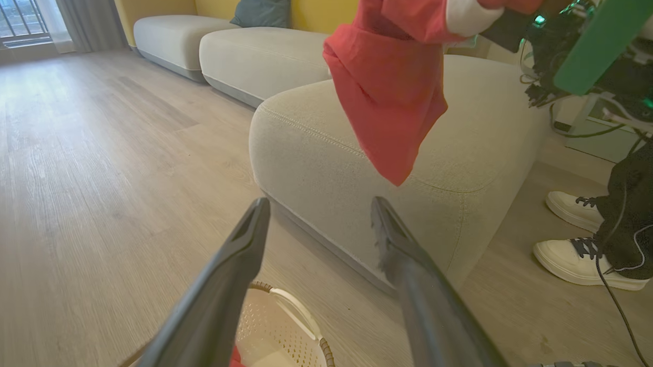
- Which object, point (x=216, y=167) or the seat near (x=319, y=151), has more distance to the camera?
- Point (x=216, y=167).
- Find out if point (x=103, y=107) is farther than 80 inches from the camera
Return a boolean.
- False
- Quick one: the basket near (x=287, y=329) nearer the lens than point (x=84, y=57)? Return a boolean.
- True
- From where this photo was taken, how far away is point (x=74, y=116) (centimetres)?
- Around 125.4 centimetres.
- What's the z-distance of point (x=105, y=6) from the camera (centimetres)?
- Around 237.4 centimetres.
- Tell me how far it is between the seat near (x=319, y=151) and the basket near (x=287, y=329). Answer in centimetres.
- Around 31.6 centimetres.
